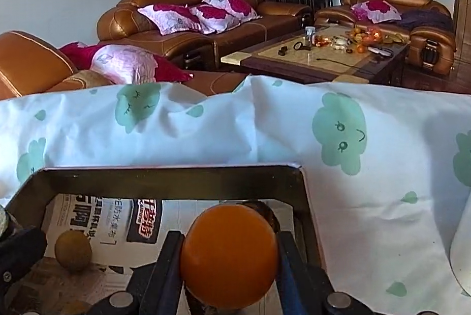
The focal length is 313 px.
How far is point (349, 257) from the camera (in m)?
0.182
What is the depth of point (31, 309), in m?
0.158
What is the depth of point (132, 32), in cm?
223.1
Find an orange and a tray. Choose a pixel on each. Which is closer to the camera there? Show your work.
Orange: at (229, 257), depth ≈ 10.0 cm
Tray: at (171, 176), depth ≈ 20.9 cm
Compare the depths: 10.0 < 20.9
Closer: orange
